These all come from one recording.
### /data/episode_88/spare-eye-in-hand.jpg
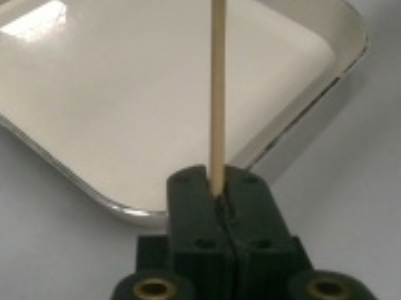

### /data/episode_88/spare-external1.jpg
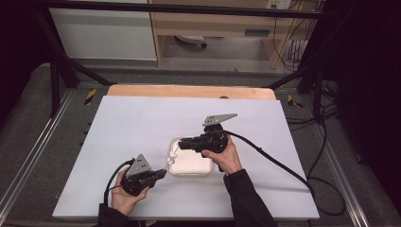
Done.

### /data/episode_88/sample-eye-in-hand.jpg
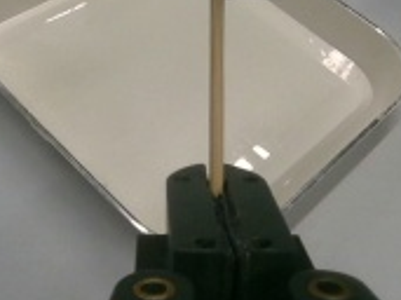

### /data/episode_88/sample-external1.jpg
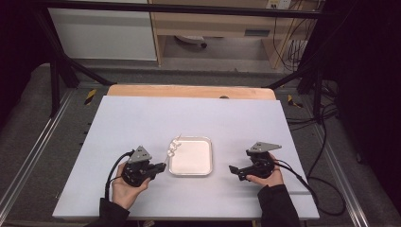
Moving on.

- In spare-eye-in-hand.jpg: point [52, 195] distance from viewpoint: 17 centimetres
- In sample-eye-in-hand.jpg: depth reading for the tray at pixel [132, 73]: 21 centimetres
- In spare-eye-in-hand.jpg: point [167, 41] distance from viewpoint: 23 centimetres
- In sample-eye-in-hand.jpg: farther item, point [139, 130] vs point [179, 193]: point [139, 130]
